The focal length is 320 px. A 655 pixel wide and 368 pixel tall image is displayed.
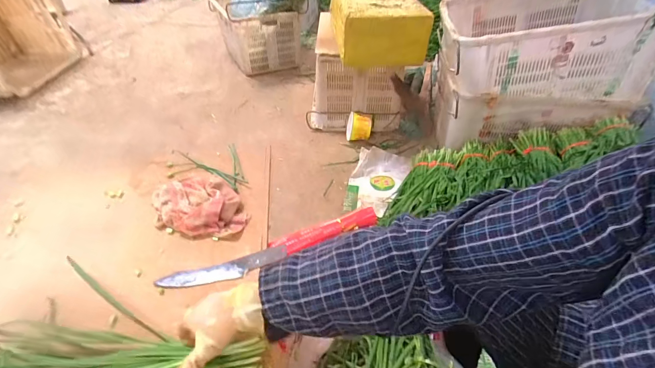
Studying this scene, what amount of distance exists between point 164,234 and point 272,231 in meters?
0.482

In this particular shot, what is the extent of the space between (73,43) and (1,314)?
7.086 feet

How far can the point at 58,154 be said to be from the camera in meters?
1.357

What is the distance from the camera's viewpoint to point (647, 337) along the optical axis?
7.57 inches

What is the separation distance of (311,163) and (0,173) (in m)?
1.216

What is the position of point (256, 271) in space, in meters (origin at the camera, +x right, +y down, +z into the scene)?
(-0.121, 0.149, 0.540)

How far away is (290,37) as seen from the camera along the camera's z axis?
191.9 cm

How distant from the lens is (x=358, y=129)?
1427 millimetres

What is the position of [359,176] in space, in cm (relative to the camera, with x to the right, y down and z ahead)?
(13.4, -3.2, 130.1)

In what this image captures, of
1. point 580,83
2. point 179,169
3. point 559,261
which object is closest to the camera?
point 559,261

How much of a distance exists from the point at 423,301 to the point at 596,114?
1.173 metres

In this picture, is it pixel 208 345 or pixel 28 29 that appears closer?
pixel 208 345

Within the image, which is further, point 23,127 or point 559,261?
point 23,127

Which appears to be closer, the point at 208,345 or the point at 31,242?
the point at 208,345

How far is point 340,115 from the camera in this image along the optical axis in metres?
1.539

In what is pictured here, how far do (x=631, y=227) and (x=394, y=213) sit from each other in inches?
34.74

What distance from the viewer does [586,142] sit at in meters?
0.966

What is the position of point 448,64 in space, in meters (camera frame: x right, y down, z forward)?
(0.421, -0.418, 1.085)

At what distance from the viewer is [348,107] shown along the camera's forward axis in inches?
60.94

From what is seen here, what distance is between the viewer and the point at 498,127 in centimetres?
119.4

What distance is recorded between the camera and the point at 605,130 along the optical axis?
96.3cm

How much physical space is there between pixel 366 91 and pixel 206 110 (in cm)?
83.4

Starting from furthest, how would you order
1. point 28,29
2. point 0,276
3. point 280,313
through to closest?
point 28,29, point 0,276, point 280,313
